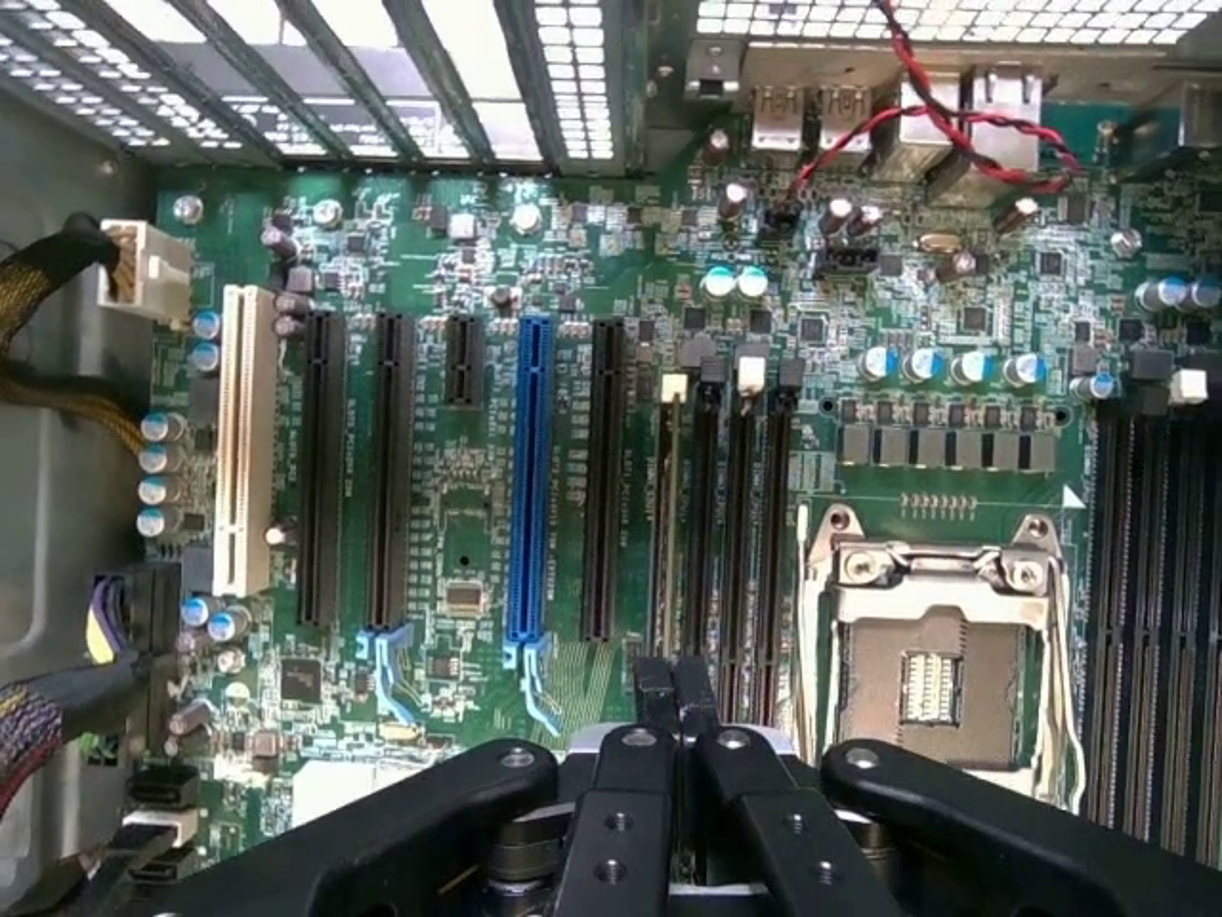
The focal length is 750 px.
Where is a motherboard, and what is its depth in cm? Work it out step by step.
Position in the image: (499, 438)
Endpoints: (144, 510), (1092, 453)
Size in the image = √((1092 − 144)² + (510 − 453)²) = 950 px
Actual size ≈ 26.8 cm
Distance from the camera = focal length × actual size / size in the image = 750 × 26.8 / 950 = 21.2 cm
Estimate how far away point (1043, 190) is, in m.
0.204
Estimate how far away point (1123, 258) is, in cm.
21.0
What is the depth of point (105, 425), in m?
0.207
